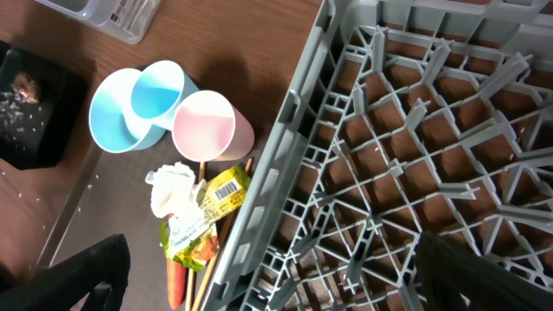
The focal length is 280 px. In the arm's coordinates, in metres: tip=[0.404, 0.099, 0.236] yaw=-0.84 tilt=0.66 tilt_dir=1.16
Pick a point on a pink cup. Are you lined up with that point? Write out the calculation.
Pink cup: at (212, 128)
Where the gripper would land if lowered straight down: (339, 216)
Offset right in the image ≈ -0.141 m
Offset up in the image ≈ 0.102 m
Image right, in the arm's axes = (cos(yaw), sin(yaw)) = (cos(-0.84), sin(-0.84)) = (0.667, -0.745)
Image up, in the arm's axes = (-sin(yaw), cos(yaw)) = (0.745, 0.667)
Move = offset right * image right + offset up * image up = -0.141 * (0.667, -0.745) + 0.102 * (0.745, 0.667) = (-0.018, 0.173) m
New position = tip + move = (0.404, 0.099) + (-0.018, 0.173) = (0.386, 0.272) m
Length of the move = sqrt((-0.018)^2 + 0.173^2) = 0.174 m
Lined up (within 0.02 m)? 0.174 >= 0.02, so no
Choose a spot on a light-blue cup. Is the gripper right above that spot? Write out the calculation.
Light-blue cup: at (164, 85)
Where the gripper would land if lowered straight down: (339, 216)
Offset right in the image ≈ -0.203 m
Offset up in the image ≈ 0.158 m
Image right, in the arm's axes = (cos(yaw), sin(yaw)) = (cos(-0.84), sin(-0.84)) = (0.667, -0.745)
Image up, in the arm's axes = (-sin(yaw), cos(yaw)) = (0.745, 0.667)
Move = offset right * image right + offset up * image up = -0.203 * (0.667, -0.745) + 0.158 * (0.745, 0.667) = (-0.018, 0.257) m
New position = tip + move = (0.404, 0.099) + (-0.018, 0.257) = (0.386, 0.356) m
Length of the move = sqrt((-0.018)^2 + 0.257^2) = 0.258 m
Lined up (within 0.02 m)? 0.258 >= 0.02, so no
